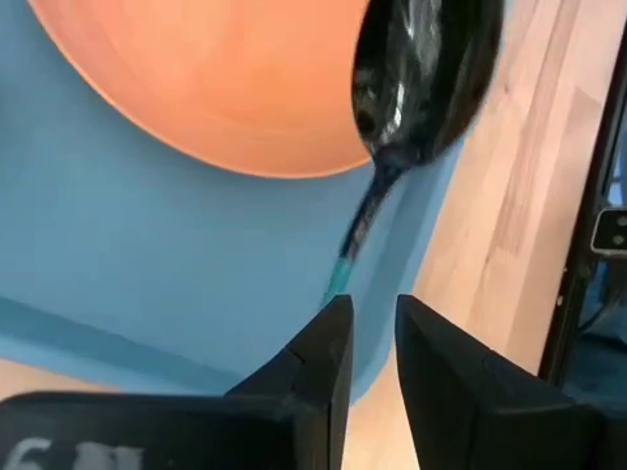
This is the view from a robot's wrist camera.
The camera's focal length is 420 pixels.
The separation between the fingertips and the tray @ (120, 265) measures 0.165 m.
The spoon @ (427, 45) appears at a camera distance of 0.113 m.
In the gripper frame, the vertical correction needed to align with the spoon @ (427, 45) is 0.066 m up.
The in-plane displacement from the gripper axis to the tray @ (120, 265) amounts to 0.122 m left and 0.034 m down.
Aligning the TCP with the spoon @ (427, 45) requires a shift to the right.
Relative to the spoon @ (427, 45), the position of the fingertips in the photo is lower.
